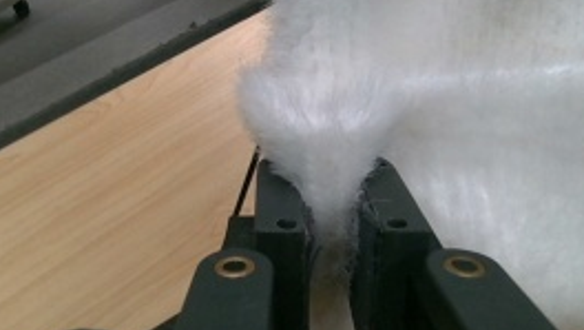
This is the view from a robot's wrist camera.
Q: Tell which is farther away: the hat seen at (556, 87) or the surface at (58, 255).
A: The surface at (58, 255).
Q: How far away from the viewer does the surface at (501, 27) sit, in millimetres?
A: 113 millimetres.
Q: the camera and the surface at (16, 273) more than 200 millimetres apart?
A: Yes.
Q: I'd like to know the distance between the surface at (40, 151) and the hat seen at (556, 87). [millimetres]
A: 371 millimetres.
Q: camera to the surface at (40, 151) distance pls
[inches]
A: 14.8 inches.
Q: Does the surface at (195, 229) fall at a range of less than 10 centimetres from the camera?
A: No.
